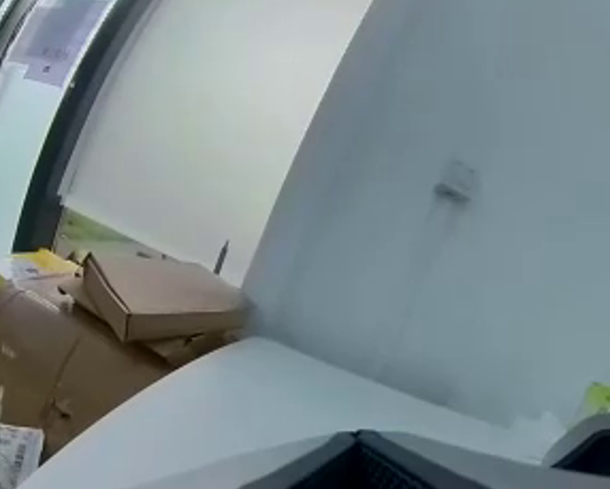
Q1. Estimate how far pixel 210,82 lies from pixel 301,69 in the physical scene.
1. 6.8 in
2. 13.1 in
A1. 2. 13.1 in

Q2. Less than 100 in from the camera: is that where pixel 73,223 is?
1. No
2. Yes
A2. 2. Yes

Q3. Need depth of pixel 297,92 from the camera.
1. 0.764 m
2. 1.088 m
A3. 2. 1.088 m

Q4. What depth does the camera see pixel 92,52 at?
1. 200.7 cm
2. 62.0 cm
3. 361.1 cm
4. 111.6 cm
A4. 4. 111.6 cm

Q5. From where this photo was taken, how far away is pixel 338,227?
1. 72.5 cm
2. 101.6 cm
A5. 1. 72.5 cm

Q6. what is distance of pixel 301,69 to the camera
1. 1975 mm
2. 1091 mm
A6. 2. 1091 mm

